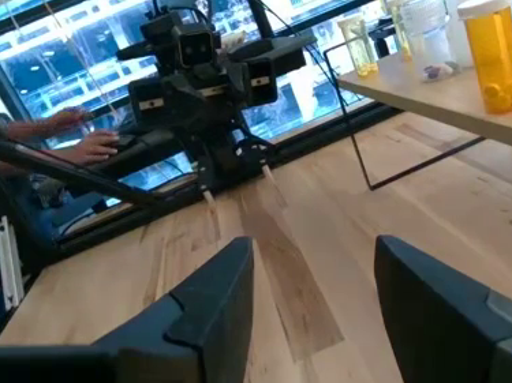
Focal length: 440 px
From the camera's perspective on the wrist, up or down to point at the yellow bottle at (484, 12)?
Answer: Looks like up.
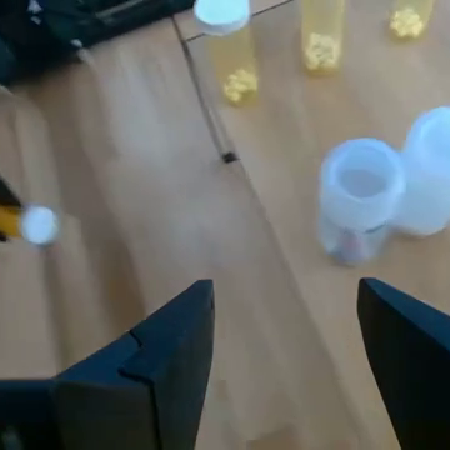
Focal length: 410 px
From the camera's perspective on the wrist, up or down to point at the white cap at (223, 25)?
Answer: Looks like up.
